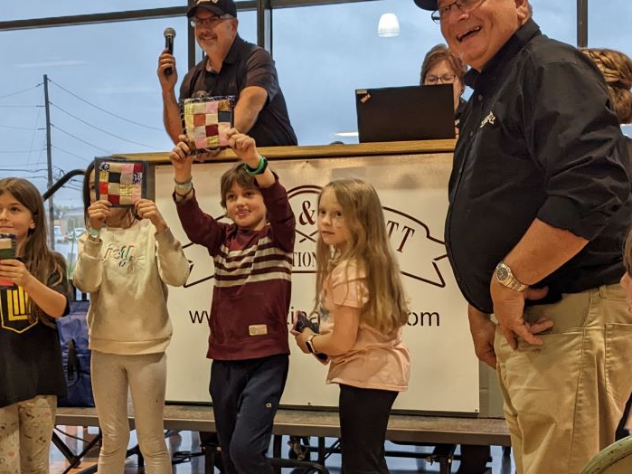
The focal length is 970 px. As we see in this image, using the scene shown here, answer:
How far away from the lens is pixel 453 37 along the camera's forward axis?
2.32 metres

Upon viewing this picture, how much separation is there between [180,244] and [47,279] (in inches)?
28.1

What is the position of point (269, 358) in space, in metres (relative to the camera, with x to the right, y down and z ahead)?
(-0.15, 0.39, 3.14)

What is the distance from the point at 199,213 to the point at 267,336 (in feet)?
1.54

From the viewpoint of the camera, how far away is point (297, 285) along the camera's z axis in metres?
3.84

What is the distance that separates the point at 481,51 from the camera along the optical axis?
7.52 feet

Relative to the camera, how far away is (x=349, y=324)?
3.00 metres

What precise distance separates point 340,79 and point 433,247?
2.90 m

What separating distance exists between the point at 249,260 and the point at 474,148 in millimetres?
1101

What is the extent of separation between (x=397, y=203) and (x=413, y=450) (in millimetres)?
2218

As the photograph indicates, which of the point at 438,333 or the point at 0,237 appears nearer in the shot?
the point at 0,237

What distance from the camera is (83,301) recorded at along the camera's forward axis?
179 inches

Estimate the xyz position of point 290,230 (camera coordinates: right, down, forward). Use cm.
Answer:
(-9, -2, 322)

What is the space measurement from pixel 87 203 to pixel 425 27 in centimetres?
365

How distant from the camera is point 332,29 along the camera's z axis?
6.44 metres

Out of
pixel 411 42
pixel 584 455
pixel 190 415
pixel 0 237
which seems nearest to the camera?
pixel 584 455

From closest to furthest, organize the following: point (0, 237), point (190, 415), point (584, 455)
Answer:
point (584, 455)
point (0, 237)
point (190, 415)

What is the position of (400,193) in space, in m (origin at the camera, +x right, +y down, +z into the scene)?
(0.32, -0.17, 3.77)

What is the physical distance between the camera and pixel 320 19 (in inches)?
254

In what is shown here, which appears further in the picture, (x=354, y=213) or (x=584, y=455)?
(x=354, y=213)

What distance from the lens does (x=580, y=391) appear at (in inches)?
85.4

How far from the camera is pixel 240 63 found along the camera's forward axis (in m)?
3.99

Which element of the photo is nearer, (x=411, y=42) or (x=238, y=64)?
(x=238, y=64)
